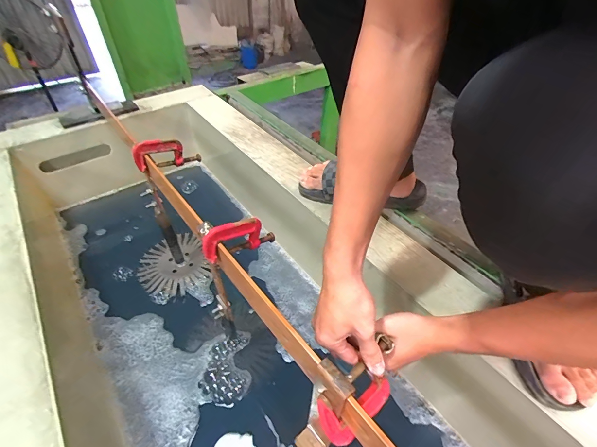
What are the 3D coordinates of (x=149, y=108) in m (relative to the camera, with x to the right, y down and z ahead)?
(-0.466, -0.359, 0.970)

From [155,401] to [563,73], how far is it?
0.723 metres

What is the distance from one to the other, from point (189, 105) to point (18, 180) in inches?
20.44

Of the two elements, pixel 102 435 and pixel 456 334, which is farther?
pixel 102 435

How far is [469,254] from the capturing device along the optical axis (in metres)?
0.568

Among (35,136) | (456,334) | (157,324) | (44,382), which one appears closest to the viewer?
(456,334)

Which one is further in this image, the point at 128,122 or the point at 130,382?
the point at 128,122

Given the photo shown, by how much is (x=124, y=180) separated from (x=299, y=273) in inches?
28.14

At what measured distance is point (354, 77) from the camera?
279mm

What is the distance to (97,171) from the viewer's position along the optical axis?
978mm

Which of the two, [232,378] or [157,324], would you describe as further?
[157,324]

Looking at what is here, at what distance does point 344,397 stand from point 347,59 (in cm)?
39.3

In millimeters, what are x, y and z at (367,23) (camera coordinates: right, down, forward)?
(59, -171, 266)

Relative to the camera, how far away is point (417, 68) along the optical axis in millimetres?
268

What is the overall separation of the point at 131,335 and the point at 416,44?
2.430 ft

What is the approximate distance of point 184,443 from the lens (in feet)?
1.784

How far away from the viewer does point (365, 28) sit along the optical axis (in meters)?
0.269

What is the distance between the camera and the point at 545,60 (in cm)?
15.1

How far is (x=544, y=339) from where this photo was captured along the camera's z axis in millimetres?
293

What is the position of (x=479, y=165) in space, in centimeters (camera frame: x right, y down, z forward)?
(9.9, -3.2, 17.0)

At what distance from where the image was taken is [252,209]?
0.849m

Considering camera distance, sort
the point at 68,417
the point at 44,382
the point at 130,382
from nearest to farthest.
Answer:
the point at 44,382, the point at 68,417, the point at 130,382

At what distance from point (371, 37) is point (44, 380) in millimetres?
554
